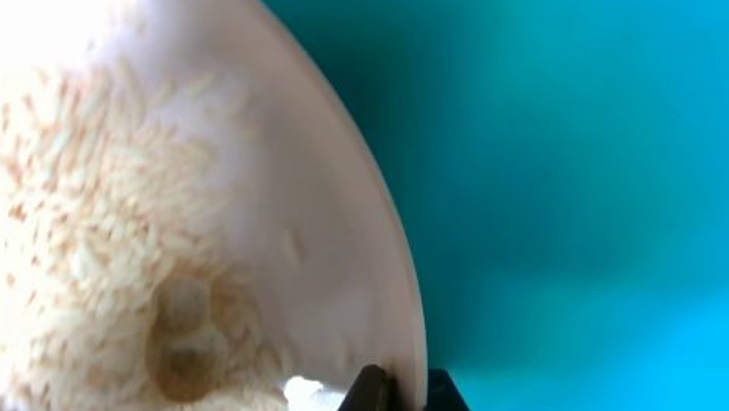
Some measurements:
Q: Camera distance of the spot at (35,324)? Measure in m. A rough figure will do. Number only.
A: 0.10
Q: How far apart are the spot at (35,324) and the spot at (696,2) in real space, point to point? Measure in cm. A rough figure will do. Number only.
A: 13
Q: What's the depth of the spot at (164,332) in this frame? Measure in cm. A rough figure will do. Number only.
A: 10
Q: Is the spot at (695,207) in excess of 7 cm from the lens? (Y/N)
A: Y.
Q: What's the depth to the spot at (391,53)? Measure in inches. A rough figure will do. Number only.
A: 3
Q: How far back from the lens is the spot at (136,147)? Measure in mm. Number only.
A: 92
